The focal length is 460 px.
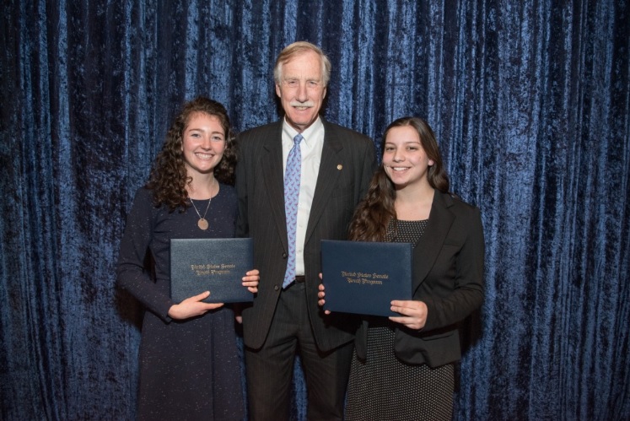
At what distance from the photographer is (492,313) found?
2406 millimetres

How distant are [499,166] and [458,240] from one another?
91cm

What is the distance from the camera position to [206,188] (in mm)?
1783

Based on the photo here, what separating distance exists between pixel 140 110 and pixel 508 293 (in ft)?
6.94

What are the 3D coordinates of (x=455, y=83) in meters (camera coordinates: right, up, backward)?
(0.70, 0.64, -2.30)

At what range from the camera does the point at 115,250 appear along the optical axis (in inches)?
94.7

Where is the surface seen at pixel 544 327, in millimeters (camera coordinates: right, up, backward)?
(1194, -610, -2400)

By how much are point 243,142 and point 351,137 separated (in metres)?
0.45

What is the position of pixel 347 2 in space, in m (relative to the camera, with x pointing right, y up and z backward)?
(0.16, 1.04, -2.31)

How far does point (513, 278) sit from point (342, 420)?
1.13 meters

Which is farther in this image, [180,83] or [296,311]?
[180,83]

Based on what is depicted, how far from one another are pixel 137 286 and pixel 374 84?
1474mm

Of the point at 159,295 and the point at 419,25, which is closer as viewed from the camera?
the point at 159,295

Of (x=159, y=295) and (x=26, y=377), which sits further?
(x=26, y=377)

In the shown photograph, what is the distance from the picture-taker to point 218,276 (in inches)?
63.6

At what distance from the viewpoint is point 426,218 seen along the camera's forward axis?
1.68m

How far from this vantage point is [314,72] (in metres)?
1.87

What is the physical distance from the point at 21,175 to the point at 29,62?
0.58 metres

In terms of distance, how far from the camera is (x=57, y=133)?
7.82 ft

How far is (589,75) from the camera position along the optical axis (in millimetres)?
2330

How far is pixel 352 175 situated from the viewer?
6.17 ft
